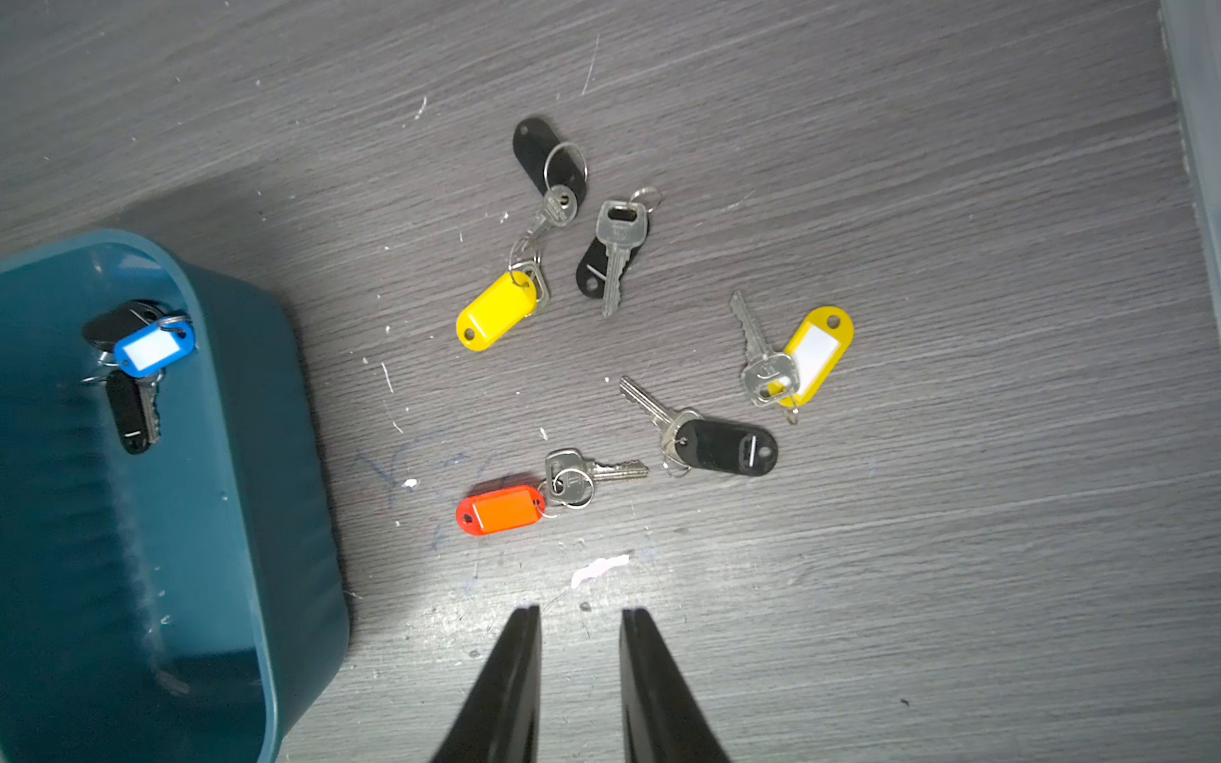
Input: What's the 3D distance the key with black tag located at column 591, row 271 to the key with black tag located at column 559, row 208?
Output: About 3.5 cm
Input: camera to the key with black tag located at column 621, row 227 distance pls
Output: About 21.2 cm
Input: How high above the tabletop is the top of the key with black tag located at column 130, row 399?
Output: About 2.1 cm
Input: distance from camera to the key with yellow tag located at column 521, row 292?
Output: About 21.9 cm
